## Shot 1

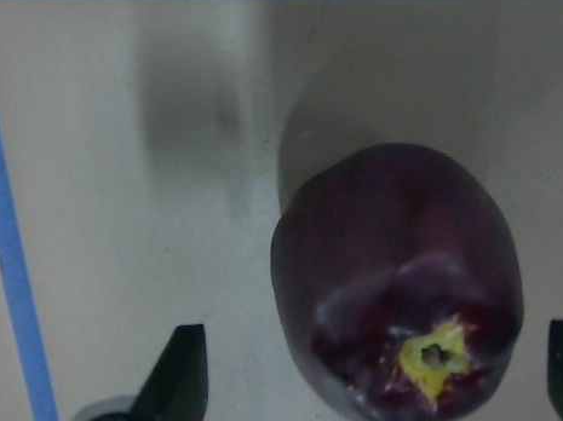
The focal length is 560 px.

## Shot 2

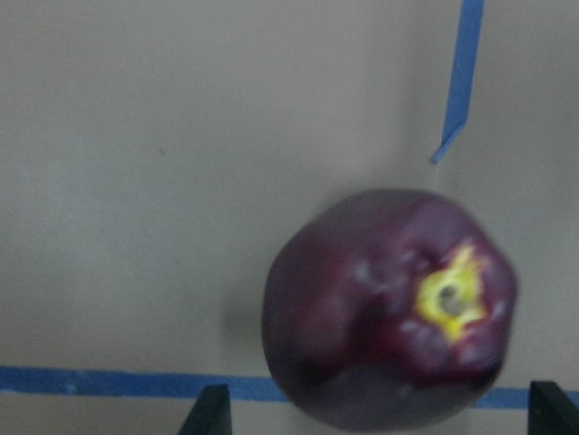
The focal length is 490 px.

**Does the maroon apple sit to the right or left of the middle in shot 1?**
right

